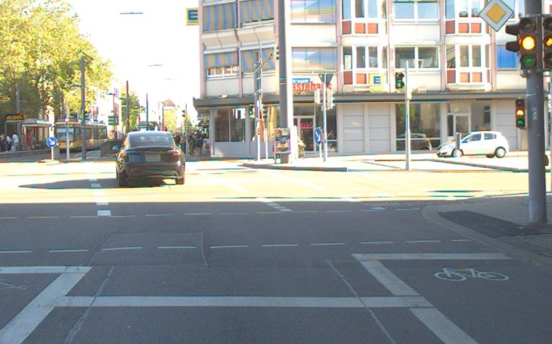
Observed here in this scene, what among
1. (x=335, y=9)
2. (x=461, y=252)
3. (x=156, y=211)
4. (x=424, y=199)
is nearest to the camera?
(x=461, y=252)

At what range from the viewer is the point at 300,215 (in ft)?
54.3

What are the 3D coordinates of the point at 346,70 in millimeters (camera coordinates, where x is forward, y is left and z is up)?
(58337, -4430, 6130)

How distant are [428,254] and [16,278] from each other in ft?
16.1

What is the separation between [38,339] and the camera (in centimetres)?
655

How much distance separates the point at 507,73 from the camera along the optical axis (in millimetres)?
59922

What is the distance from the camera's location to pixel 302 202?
19708 millimetres

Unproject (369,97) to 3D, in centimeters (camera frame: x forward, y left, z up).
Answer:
(5752, -580, 443)

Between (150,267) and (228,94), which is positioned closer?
(150,267)

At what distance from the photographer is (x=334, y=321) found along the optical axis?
290 inches

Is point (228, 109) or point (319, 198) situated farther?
point (228, 109)

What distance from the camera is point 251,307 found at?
7813mm

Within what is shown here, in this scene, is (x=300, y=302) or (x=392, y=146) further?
(x=392, y=146)

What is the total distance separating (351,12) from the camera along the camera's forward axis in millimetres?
57953

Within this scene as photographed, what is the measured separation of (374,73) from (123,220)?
43888mm

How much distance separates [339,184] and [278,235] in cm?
1170

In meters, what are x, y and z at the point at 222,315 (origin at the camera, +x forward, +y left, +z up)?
(7.51, 0.43, -1.10)

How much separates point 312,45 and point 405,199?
126 ft

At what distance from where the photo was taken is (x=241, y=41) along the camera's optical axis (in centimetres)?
5931

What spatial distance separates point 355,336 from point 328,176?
2128 centimetres

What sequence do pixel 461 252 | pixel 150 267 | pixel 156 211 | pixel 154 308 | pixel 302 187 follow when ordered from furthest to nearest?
1. pixel 302 187
2. pixel 156 211
3. pixel 461 252
4. pixel 150 267
5. pixel 154 308

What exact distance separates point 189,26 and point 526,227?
60.1 meters

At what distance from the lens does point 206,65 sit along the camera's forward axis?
201ft
